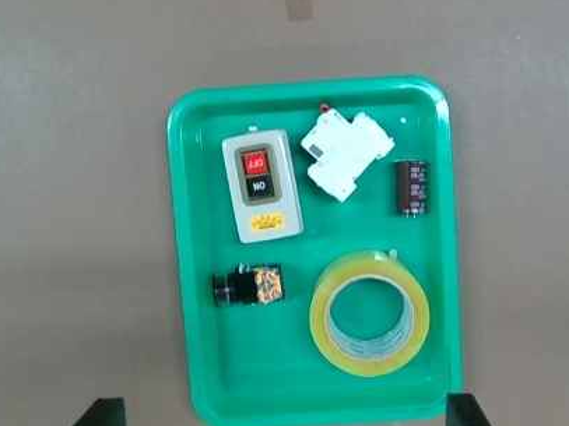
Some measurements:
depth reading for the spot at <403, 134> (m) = 0.520
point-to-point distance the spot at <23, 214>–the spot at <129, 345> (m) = 0.169
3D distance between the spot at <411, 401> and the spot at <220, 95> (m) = 0.352
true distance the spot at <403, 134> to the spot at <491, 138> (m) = 0.087
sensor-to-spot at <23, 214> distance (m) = 0.557
